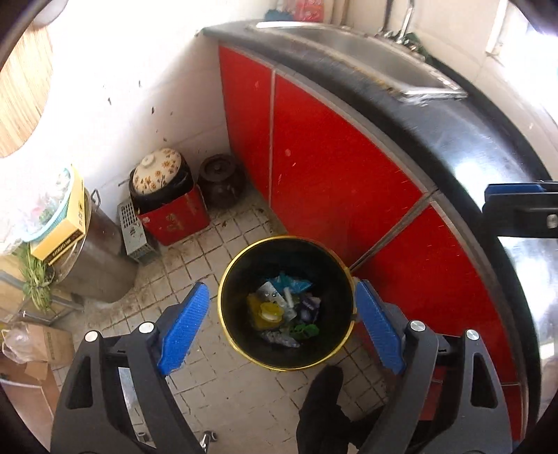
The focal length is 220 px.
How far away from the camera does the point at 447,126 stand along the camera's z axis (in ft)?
0.630

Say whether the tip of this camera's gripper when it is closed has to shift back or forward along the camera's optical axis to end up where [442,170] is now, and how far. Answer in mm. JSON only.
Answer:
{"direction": "forward", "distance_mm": 29}

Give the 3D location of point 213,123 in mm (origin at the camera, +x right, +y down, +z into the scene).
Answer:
(-289, -455, 830)

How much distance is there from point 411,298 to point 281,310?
29.0cm

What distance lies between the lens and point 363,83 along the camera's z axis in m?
0.216

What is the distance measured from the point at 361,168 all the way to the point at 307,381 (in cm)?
77.7

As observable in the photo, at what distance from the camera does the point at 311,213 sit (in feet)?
1.853

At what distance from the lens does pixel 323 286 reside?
1.605 ft

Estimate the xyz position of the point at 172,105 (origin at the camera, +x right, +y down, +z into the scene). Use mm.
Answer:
(-410, -469, 652)

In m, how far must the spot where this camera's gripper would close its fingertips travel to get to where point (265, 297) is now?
0.407

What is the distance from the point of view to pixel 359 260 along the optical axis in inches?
17.89

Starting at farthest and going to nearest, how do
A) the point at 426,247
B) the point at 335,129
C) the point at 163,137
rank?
the point at 163,137 → the point at 335,129 → the point at 426,247

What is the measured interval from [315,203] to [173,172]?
20.67 inches

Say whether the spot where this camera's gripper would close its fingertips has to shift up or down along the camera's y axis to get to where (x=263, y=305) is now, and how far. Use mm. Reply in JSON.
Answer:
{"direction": "down", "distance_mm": 145}

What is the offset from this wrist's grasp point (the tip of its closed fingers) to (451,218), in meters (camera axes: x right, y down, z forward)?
(0.204, -0.046, 0.064)

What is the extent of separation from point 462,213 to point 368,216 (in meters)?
0.202

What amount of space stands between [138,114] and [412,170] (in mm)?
857

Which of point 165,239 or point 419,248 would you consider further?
point 165,239

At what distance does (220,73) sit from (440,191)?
31.71 inches

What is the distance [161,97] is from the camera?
59.8 centimetres

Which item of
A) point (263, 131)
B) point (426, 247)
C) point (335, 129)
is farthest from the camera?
point (263, 131)

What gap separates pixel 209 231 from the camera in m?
0.958

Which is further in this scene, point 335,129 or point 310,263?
point 310,263

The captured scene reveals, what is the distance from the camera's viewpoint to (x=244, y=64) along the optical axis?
1.472ft

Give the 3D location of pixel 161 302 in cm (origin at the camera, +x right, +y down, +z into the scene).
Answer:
(-51.1, 32.1, 78.6)

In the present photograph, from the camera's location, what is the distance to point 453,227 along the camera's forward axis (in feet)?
0.638

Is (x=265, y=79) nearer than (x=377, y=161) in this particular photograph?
No
